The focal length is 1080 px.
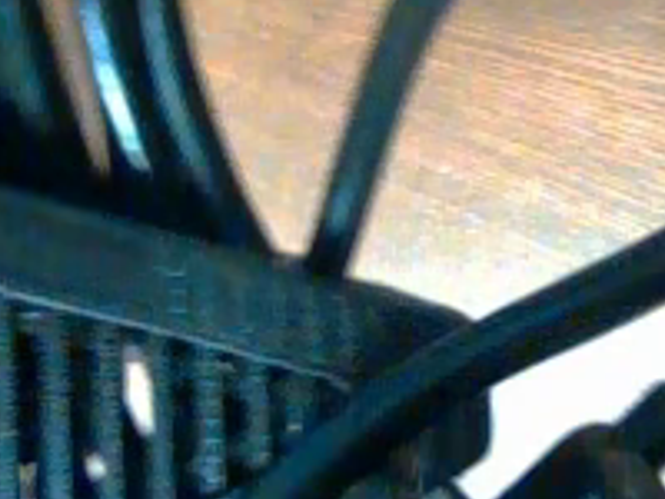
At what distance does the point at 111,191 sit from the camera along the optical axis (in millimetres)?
119

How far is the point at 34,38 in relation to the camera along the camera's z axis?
0.12 metres

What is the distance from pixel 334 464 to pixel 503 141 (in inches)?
8.46

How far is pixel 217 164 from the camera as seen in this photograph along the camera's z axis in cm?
12.0

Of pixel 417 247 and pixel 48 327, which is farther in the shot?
pixel 417 247

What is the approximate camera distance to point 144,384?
0.11 m

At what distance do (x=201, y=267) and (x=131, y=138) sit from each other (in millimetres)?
17

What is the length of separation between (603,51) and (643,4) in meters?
0.02

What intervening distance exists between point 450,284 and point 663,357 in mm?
90

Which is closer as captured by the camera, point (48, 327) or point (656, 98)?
point (48, 327)

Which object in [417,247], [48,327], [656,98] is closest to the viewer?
[48,327]

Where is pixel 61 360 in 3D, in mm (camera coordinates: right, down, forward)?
(-26, 10, 113)

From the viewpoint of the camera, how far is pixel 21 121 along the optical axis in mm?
119

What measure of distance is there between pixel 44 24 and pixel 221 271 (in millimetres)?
33

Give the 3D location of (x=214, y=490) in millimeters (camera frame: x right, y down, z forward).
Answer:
(-11, 24, 115)

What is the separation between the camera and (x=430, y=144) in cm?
34.8

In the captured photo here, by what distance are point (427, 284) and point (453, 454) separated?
8.79 inches

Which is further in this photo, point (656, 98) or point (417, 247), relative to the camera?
point (417, 247)

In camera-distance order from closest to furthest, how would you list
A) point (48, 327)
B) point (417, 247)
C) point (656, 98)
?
point (48, 327), point (656, 98), point (417, 247)

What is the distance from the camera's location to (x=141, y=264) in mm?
112

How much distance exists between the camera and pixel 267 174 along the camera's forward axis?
0.45m

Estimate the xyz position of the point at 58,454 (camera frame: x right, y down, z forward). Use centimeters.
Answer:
(-2.6, 1.9, 11.2)

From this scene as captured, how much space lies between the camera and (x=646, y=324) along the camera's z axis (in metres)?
0.26
